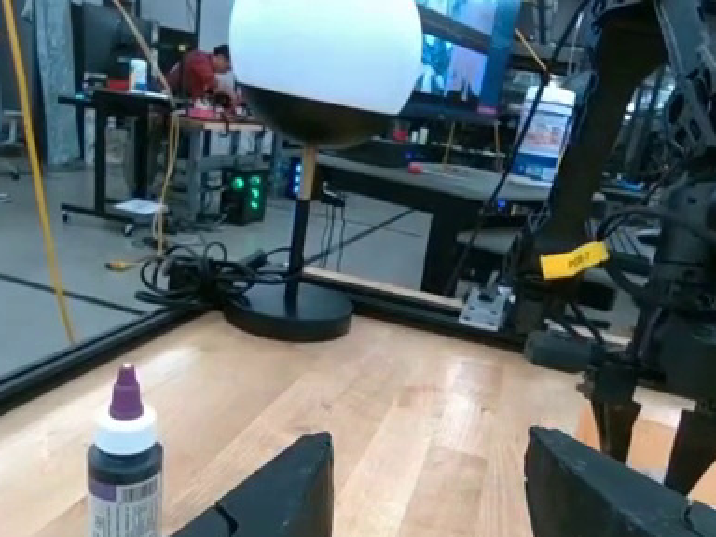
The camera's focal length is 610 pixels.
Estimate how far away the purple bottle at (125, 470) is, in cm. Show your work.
Real span ≈ 3.2 cm
Opposite edges: (88, 470), (161, 470)
Span in pixels = 161 − 88 = 73 px
Distance = focal length × real span ÷ span in pixels = 610 × 3.2 ÷ 73 = 26.7 cm
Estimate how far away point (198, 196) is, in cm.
455.6
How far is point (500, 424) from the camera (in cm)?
55.5
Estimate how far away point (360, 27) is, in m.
0.56
